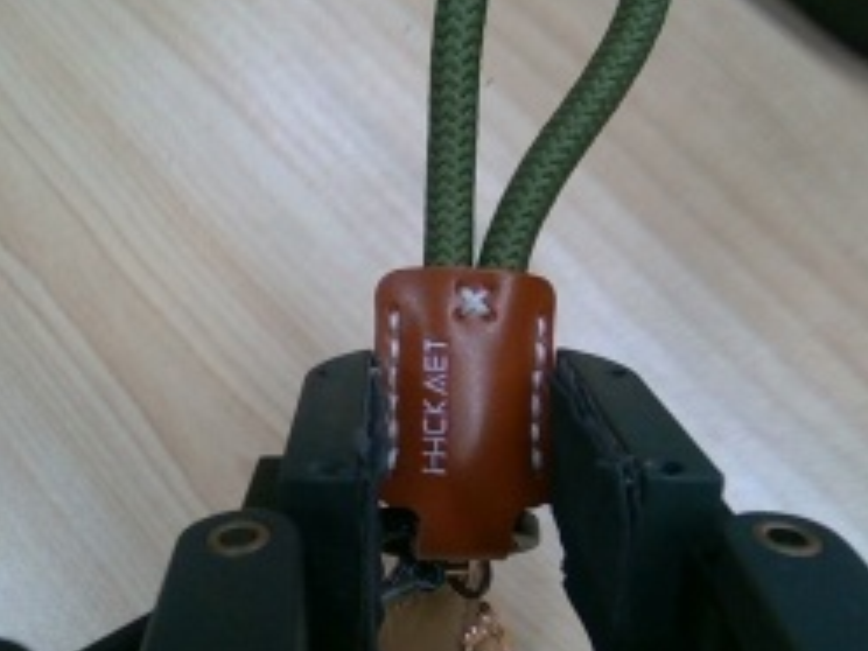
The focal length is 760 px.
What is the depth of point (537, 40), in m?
0.199
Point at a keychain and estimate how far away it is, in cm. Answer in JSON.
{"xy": [460, 348], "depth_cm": 9.6}
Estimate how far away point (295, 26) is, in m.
0.202
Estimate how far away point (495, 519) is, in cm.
9.6
